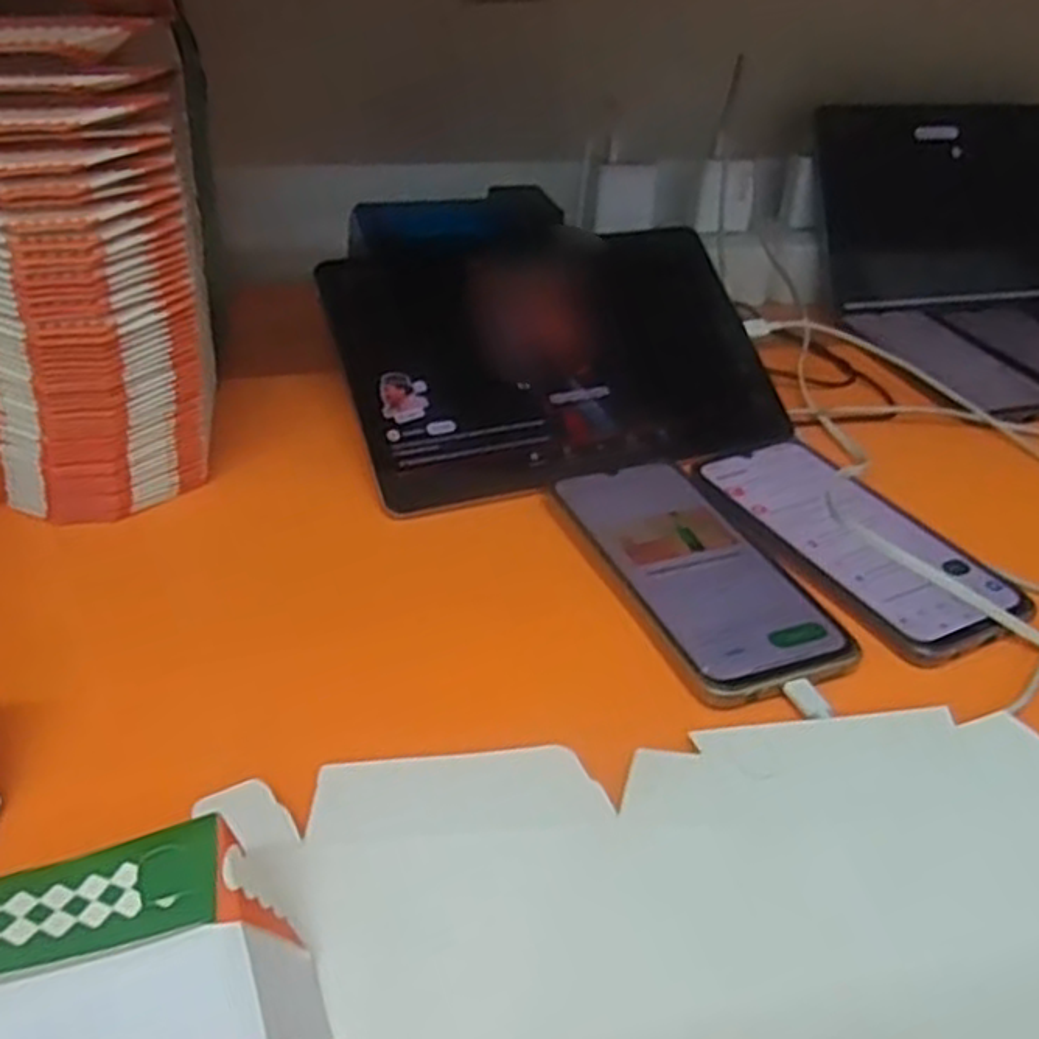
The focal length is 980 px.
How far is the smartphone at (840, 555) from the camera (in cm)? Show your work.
Edges: (714, 458), (987, 642)
Real span across the line of sight ≈ 16.6 cm
Span in pixels = √((987 − 714)² + (642 − 458)²) = 329 px
Distance = focal length × real span ÷ span in pixels = 980 × 16.6 ÷ 329 = 49.4 cm
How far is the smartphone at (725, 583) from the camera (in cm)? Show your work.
Edges: (583, 476), (791, 681)
Real span across the line of sight ≈ 14.0 cm
Span in pixels = √((791 − 583)² + (681 − 476)²) = 292 px
Distance = focal length × real span ÷ span in pixels = 980 × 14.0 ÷ 292 = 47.0 cm
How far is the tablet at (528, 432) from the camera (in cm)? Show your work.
Edges: (349, 393), (737, 317)
Real span across the line of sight ≈ 23.0 cm
Span in pixels = √((737 − 349)² + (393 − 317)²) = 395 px
Distance = focal length × real span ÷ span in pixels = 980 × 23.0 ÷ 395 = 57.1 cm
